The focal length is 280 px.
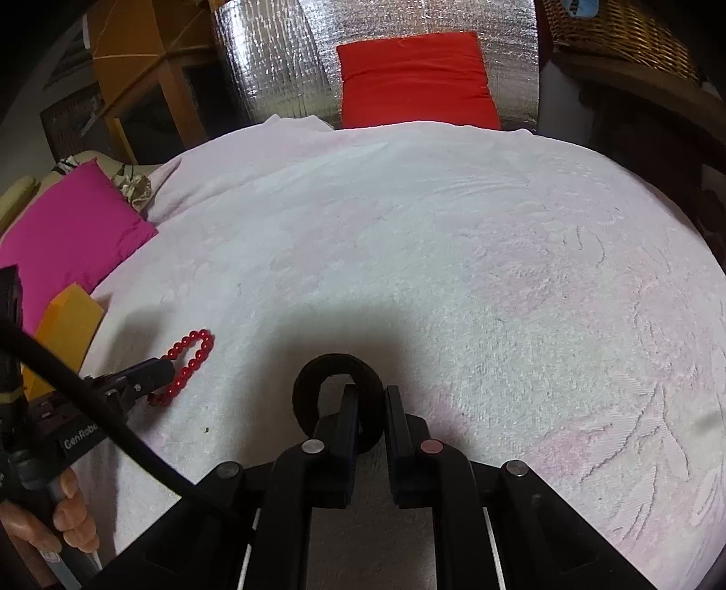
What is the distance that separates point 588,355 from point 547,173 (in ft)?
0.92

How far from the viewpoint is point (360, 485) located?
0.11 metres

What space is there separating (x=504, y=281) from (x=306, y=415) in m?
0.15

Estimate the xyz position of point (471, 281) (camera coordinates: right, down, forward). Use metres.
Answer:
(0.068, -0.025, 0.173)

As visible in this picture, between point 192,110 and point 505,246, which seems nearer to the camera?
point 505,246

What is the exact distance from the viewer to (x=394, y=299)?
0.17 meters

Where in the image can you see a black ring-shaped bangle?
(338, 390)

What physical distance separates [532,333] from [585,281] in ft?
0.25

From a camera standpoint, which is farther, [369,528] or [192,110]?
[192,110]

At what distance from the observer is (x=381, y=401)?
0.12 m

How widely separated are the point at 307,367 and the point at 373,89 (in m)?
0.73

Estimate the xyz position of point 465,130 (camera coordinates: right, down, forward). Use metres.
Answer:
(0.185, -0.358, 0.416)

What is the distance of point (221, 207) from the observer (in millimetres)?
363

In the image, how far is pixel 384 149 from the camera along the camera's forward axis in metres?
0.38

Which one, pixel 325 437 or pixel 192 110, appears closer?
pixel 325 437

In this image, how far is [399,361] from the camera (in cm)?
14.8

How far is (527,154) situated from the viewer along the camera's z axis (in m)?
0.32

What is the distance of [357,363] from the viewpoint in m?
0.12
